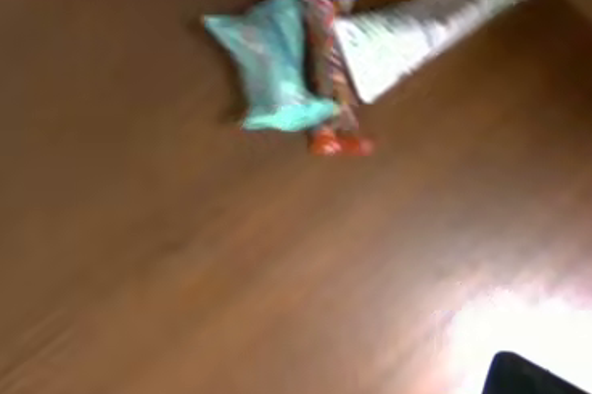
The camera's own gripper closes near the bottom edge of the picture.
- lateral and vertical end effector move to the red wrapper seen at column 327, row 34: Right by 86 mm, up by 3 mm
- the red wrapper seen at column 327, row 34 forward separation from the jaw tips along the gripper's axis: 399 mm
- gripper tip distance to the teal packet seen at column 266, row 52: 375 mm
